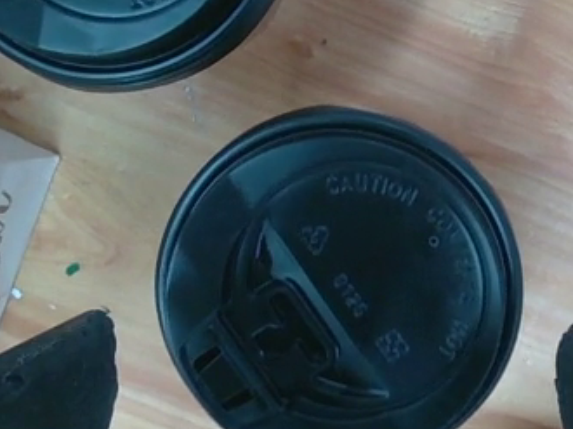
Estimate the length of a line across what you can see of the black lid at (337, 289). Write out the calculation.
True size ≈ 8.4 cm
Edge pixels: (191, 387), (490, 188)
Size in pixels = √((490 − 191)² + (387 − 188)²) = 359 px
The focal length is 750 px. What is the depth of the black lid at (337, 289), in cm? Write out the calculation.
Distance = focal length × true size / size in pixels = 750 × 8.4 / 359 = 17.5 cm
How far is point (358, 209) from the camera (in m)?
0.169
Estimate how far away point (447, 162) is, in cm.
17.1
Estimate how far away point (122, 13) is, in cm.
16.4
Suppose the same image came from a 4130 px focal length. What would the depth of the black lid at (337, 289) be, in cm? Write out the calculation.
Distance = focal length × true size / size in pixels = 4130 × 8.4 / 359 = 96.6 cm
